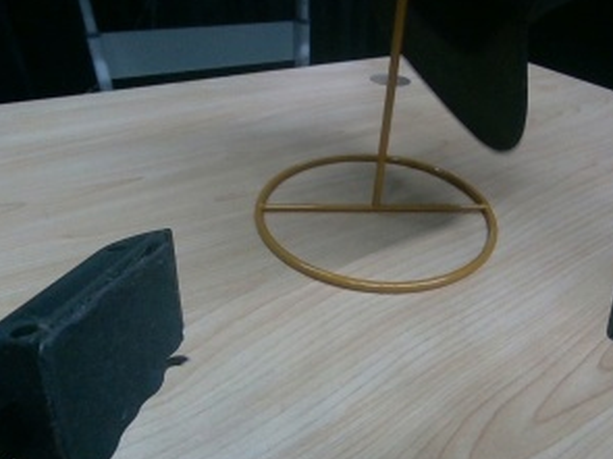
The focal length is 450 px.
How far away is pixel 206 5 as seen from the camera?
1913 mm

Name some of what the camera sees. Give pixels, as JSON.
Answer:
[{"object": "gold wire stand", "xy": [377, 219]}]

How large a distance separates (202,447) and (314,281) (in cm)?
10.2

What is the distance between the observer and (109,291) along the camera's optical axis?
0.068 meters

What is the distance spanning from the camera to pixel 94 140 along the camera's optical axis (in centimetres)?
39.3

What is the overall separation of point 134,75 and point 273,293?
1.665m

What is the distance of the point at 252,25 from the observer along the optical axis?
1.770 meters

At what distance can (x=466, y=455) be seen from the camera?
165mm

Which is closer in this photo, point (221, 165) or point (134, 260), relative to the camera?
point (134, 260)

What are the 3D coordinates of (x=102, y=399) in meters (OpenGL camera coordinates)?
(-0.029, -0.024, -0.067)

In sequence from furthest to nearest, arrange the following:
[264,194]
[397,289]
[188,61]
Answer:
1. [188,61]
2. [264,194]
3. [397,289]

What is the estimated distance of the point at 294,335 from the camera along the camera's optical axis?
0.217 metres

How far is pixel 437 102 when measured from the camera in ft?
1.584

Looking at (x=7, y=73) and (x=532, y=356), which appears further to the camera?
(x=7, y=73)

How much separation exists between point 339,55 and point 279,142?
90.11 inches

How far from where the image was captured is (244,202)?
0.314 meters

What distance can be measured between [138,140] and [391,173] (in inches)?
8.41

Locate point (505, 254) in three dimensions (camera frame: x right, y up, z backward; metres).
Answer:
(0.123, -0.015, -0.266)
